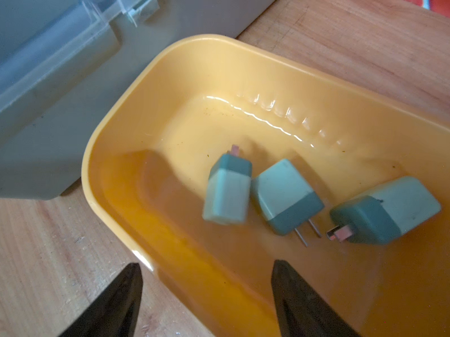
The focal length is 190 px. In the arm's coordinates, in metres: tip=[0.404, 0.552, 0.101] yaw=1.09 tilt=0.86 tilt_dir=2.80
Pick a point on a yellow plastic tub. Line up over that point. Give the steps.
Yellow plastic tub: pixel (176, 96)
Where the gripper would land: (221, 261)
Offset right in the picture ≈ -0.043 m
Offset up in the picture ≈ 0.152 m
Picture right, in the arm's axes = (cos(yaw), sin(yaw)) = (cos(1.09), sin(1.09)) = (0.462, 0.887)
Picture up, in the arm's axes = (-sin(yaw), cos(yaw)) = (-0.887, 0.462)
Move = offset right × picture right + offset up × picture up = -0.043 × (0.462, 0.887) + 0.152 × (-0.887, 0.462) = (-0.155, 0.032) m
New position = tip + move = (0.404, 0.552) + (-0.155, 0.032) = (0.249, 0.584) m
Distance to move = √((-0.155)² + 0.032²) = 0.158 m
Lined up to begin with (within 0.02 m)? 0.158 ≥ 0.02, so no
